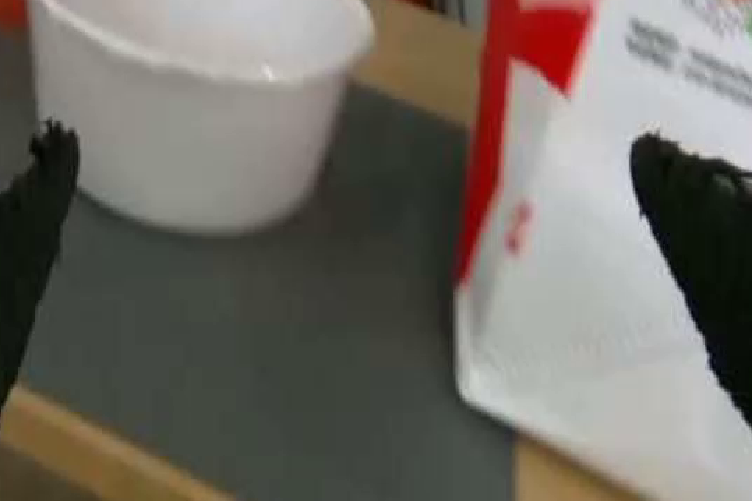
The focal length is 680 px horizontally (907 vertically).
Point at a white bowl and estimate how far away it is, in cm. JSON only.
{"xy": [170, 80], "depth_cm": 34.8}
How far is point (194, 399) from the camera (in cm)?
32.3
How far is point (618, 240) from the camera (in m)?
0.30
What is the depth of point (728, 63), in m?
0.28
